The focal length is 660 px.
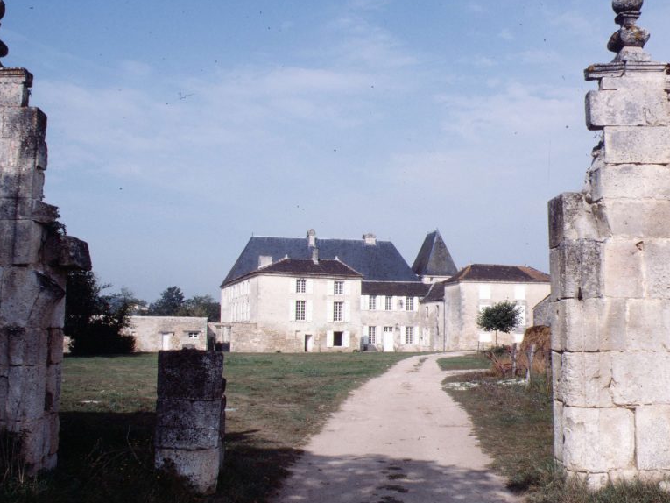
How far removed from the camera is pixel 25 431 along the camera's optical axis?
580cm

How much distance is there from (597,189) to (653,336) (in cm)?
150

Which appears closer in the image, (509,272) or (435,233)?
(509,272)

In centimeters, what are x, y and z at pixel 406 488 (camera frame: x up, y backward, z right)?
(-250, -697, 75)

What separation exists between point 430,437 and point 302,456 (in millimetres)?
2495

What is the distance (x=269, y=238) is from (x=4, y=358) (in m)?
50.2

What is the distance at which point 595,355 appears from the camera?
6336 millimetres

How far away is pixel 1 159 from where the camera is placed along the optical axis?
603 centimetres

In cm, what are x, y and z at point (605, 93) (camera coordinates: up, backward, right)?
(154, -661, 263)

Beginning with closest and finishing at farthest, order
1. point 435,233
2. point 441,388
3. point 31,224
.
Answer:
point 31,224 < point 441,388 < point 435,233

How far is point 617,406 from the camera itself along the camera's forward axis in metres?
6.33

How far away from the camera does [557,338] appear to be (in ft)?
21.7

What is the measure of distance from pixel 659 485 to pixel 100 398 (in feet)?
33.5

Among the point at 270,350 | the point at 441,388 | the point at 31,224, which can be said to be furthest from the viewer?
the point at 270,350

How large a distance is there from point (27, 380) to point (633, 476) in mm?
5660

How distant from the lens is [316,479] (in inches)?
290

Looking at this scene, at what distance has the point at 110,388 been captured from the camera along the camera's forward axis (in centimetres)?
1503

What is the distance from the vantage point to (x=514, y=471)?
299 inches

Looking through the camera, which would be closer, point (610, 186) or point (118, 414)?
point (610, 186)

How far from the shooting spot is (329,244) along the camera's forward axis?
5740 centimetres

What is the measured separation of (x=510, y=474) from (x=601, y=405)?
1.72 m

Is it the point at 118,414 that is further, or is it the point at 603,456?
the point at 118,414

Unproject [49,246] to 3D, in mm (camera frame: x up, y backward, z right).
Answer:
(45, -6210, -2728)
